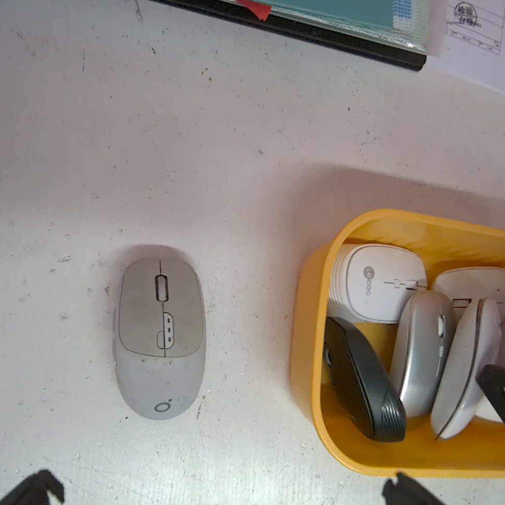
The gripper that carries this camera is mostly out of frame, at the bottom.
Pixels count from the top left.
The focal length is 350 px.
How far left or right should I steer the arm to line up with the white mouse located at (158, 313)? Roughly is fine.
I'd say 39 mm left.

How far left or right should I steer the arm to line up with the storage box located at (448, 243)? Roughly is fine.
I'd say 176 mm right.

How far left or right should I steer the arm to line up with the black mouse located at (368, 396)? Roughly is fine.
I'd say 101 mm right.

How far left or right should I steer the arm to line up with the silver mouse located at (424, 339)? Roughly is fine.
I'd say 158 mm right.

